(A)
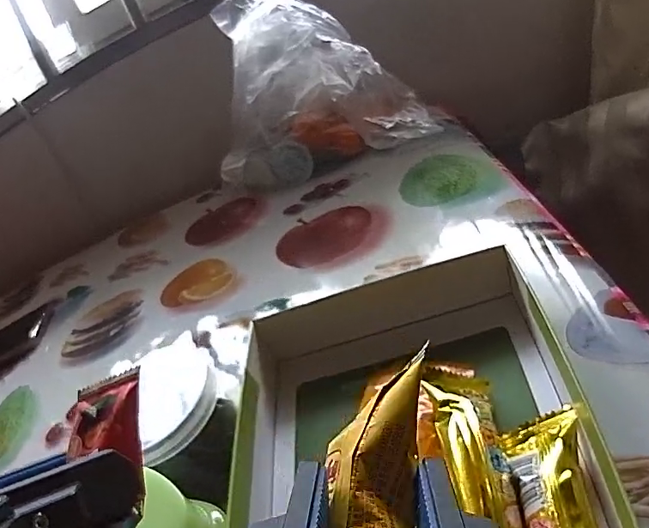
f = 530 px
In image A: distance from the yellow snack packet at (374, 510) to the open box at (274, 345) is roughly 20 cm
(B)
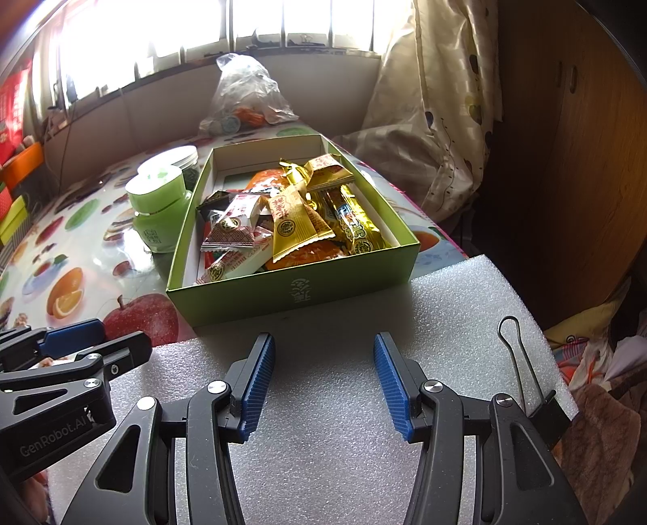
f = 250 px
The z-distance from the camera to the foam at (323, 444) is 9 cm.
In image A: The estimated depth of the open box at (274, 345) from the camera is 30 cm.
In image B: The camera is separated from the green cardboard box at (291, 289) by 14 cm.
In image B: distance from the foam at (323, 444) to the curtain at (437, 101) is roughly 67 cm
